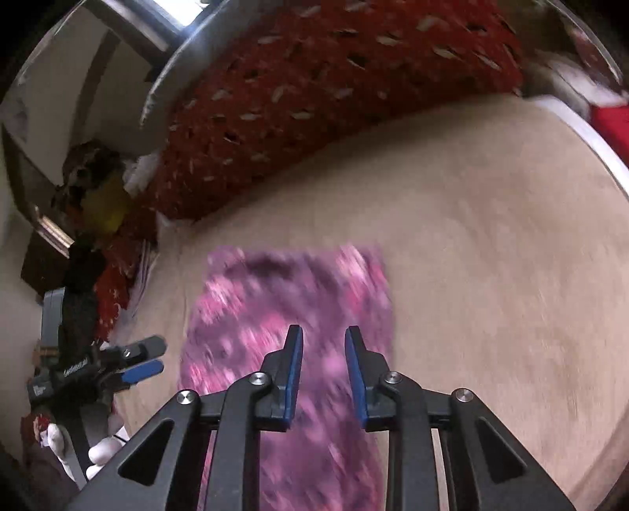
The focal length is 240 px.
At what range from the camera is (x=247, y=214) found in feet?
1.224

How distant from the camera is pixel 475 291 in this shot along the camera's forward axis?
0.130m

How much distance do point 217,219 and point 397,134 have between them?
360 mm

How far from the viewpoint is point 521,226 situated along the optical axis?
0.127 metres

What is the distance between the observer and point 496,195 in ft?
0.493

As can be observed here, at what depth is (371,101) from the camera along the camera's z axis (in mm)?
312

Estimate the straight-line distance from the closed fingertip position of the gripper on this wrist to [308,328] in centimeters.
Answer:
4.6

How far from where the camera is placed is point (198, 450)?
50 millimetres

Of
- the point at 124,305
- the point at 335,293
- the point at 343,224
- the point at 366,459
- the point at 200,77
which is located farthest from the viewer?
the point at 124,305

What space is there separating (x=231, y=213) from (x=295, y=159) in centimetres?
16.1

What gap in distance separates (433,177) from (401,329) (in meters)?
0.143

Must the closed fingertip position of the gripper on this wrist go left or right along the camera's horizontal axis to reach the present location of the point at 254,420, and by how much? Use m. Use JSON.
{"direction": "left", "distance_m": 0.020}

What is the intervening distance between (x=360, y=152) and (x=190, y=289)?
1.068 ft

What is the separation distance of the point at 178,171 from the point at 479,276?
2.015 ft

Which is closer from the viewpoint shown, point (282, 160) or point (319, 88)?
point (319, 88)

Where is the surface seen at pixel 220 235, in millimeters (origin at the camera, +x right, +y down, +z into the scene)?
(-167, -54, 393)

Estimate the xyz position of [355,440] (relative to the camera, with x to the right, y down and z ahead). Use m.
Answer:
(0.023, 0.107, 0.120)

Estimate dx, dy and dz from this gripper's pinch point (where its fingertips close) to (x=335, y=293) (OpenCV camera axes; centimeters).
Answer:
(1.2, -1.6, 4.9)

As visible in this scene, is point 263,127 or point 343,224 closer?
point 343,224

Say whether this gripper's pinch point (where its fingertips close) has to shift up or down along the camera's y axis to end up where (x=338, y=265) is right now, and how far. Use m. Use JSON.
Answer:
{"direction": "up", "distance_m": 0.038}

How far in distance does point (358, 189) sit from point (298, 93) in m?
0.227

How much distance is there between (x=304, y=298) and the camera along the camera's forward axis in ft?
0.620

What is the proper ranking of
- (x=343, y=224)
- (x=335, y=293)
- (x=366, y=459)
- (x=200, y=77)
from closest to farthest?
(x=366, y=459), (x=335, y=293), (x=343, y=224), (x=200, y=77)

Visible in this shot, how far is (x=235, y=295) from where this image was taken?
22.6 centimetres

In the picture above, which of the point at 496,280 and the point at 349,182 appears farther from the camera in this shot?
the point at 349,182

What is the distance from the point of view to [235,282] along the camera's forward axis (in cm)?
23.4

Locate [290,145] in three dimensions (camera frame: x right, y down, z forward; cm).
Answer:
(-4.9, -22.6, 40.8)
